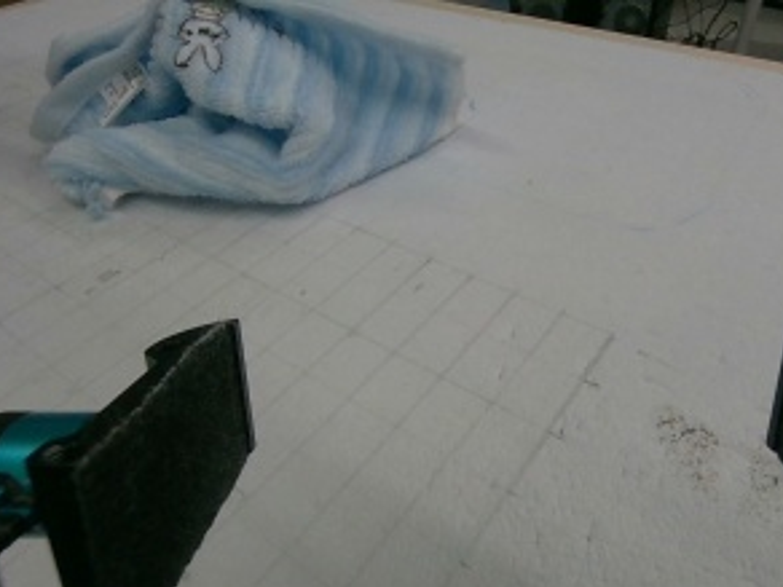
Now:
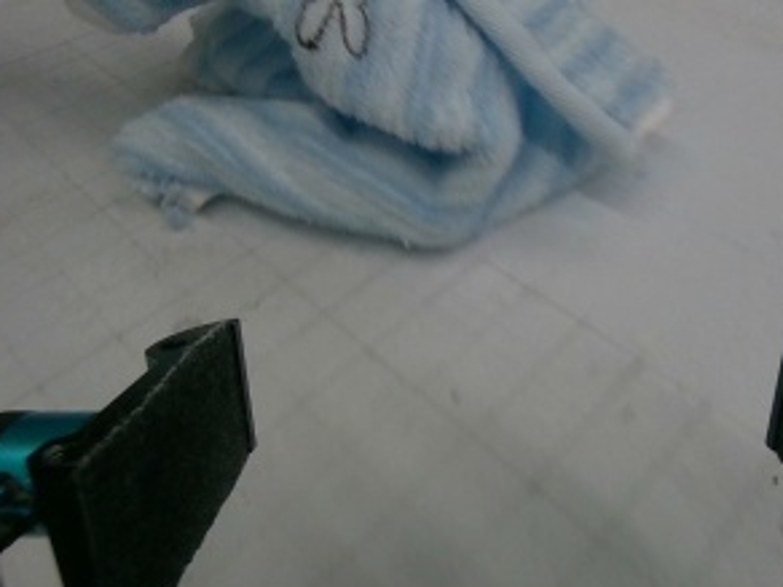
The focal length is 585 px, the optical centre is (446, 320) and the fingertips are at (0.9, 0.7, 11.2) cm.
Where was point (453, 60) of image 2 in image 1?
[282, 69]
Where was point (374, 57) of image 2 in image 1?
[225, 71]
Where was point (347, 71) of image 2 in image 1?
[207, 78]
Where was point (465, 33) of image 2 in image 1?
[291, 51]
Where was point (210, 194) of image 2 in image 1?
[123, 191]
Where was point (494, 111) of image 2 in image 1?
[311, 96]
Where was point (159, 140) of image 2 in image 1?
[79, 152]
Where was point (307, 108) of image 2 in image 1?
[188, 118]
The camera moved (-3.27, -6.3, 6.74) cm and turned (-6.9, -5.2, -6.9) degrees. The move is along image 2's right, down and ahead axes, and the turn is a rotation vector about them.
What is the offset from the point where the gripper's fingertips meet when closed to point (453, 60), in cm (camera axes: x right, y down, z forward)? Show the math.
Match in image 1: (282, 69)
Lens distortion: small
With the camera's turn undone = (282, 69) rotated by (6.9, 5.2, 6.9) degrees = (366, -29)
Shift in y = -29 - 60 = -89 px
Pixels from centre = -29 - 320 = -349 px
Depth = (focal length · move down - pixels from centre · move ahead) / shift = (585 · (-6.3) - (-349) · 6.74) / (-89) = (-3685.5 - (-2352.26)) / (-89) = -1333.24 / (-89) = 15.0 cm
Right of the camera = (x - centre x) · depth / focal length = (453 - 446) · 15.0 / 585 = 0.2 cm
Down from the camera = (y - centre y) · depth / focal length = (60 - 320) · 15.0 / 585 = -6.7 cm
From the fingertips = (right, down, depth) - fingertips = (0.2, -6.7, 15.0) - (0.9, 0.7, 11.2) = (-0.7, -7.4, 3.8) cm
Would closing now pinch that exact spot? no
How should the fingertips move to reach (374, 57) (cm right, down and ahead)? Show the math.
Match in image 1: (225, 71)
Lens distortion: small
With the camera's turn undone = (225, 71) rotated by (6.9, 5.2, 6.9) degrees = (308, -32)
Shift in y = -32 - 57 = -89 px
Pixels from centre = -32 - 320 = -352 px
Depth = (focal length · move down - pixels from centre · move ahead) / shift = (585 · (-6.3) - (-352) · 6.74) / (-89) = (-3685.5 - (-2372.48)) / (-89) = -1313.02 / (-89) = 14.8 cm
Right of the camera = (x - centre x) · depth / focal length = (374 - 446) · 14.8 / 585 = -1.8 cm
Down from the camera = (y - centre y) · depth / focal length = (57 - 320) · 14.8 / 585 = -6.7 cm
From the fingertips = (right, down, depth) - fingertips = (-1.8, -6.7, 14.8) - (0.9, 0.7, 11.2) = (-2.7, -7.4, 3.6) cm
Would closing now pinch that exact spot? no
